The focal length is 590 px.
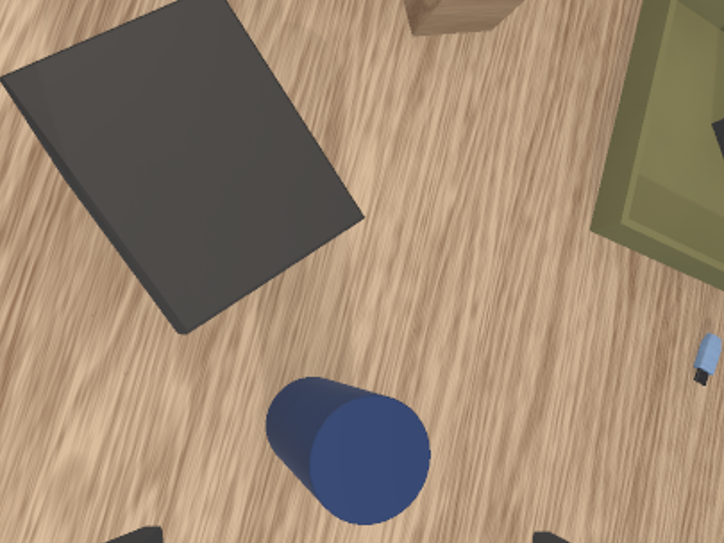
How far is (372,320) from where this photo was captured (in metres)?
0.248

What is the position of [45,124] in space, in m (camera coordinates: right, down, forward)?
(-0.068, -0.031, 0.134)

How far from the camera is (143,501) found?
21.5 centimetres

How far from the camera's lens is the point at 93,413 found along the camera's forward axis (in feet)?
0.699

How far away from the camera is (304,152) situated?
15.2 centimetres

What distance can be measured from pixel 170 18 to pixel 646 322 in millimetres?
259

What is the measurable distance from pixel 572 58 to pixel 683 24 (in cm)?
7.9

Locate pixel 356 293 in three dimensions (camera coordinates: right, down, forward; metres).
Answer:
(-0.001, 0.010, 0.247)

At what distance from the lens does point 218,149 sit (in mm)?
145

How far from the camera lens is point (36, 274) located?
0.212 metres

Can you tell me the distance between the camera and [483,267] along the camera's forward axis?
0.877ft

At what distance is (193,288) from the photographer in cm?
14.0
